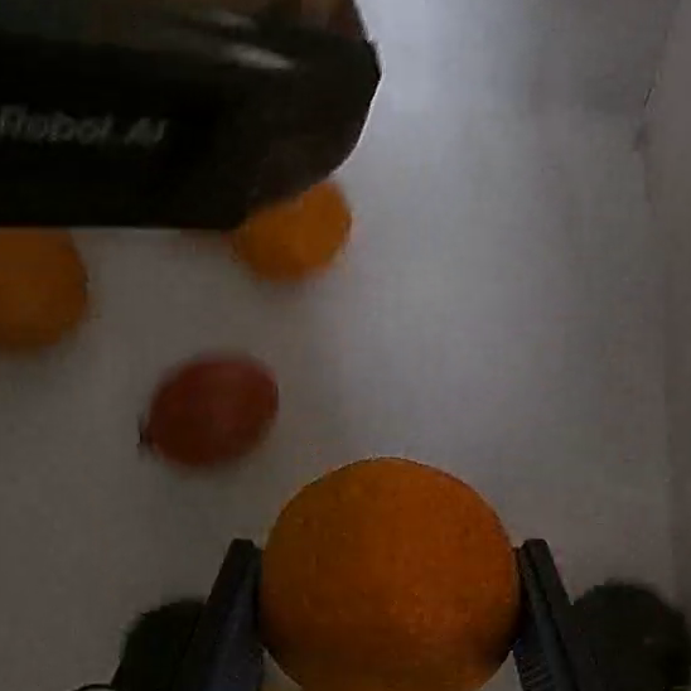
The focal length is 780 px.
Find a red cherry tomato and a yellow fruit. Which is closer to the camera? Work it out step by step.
Red cherry tomato: at (209, 409), depth ~ 21.7 cm
Yellow fruit: at (392, 592), depth ~ 9.7 cm
Compare the depths: 9.7 < 21.7
Closer to the camera: yellow fruit
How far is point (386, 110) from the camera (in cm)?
29.0
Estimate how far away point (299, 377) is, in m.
0.249
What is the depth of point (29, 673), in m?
0.212
